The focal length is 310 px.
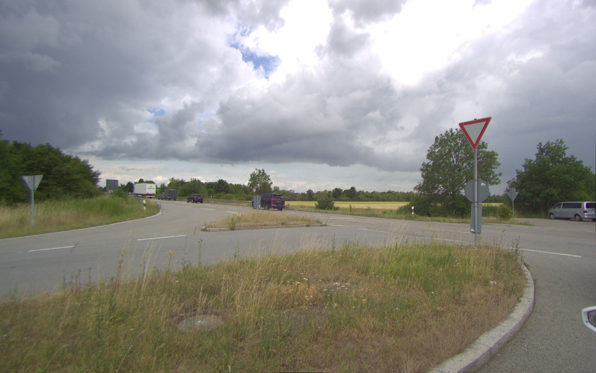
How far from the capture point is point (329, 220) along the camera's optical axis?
669 inches

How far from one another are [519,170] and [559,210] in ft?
24.0

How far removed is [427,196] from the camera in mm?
33137

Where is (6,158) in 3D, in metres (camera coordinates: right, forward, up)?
(-23.41, 24.34, 2.27)

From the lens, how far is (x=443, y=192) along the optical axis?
3149 centimetres

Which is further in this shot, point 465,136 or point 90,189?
point 90,189

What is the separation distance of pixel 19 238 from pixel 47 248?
8.98ft

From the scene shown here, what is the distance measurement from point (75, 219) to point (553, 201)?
5359cm

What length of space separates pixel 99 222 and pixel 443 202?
95.6ft

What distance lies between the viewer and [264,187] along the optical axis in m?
56.2

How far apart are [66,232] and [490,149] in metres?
33.2

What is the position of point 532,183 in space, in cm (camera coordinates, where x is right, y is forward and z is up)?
(2840, 3731, 62)

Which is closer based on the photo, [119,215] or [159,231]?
[159,231]

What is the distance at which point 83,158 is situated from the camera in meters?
35.9

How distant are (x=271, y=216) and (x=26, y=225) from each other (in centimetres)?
993

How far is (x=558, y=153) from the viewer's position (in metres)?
37.4

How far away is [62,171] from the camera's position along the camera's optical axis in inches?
1216

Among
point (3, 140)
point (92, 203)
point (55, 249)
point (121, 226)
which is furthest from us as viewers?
point (3, 140)

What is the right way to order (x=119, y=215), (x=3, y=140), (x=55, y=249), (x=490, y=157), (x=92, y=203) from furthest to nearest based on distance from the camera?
(x=490, y=157)
(x=3, y=140)
(x=92, y=203)
(x=119, y=215)
(x=55, y=249)

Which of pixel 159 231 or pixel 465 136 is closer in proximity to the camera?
pixel 465 136

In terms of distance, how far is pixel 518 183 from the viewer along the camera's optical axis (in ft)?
130

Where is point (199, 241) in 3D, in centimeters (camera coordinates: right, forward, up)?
(-298, 902, -149)

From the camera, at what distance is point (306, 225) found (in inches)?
532
